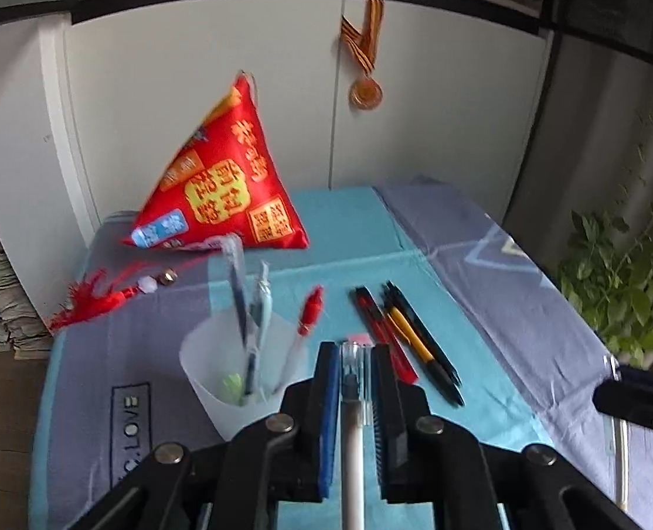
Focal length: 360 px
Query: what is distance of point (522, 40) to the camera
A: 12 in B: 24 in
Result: B
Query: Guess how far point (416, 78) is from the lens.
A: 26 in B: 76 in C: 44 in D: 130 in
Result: A
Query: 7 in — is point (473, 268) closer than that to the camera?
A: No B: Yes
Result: A
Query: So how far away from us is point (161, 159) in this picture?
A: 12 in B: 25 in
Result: B
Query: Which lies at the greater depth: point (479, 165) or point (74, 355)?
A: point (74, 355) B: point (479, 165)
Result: B
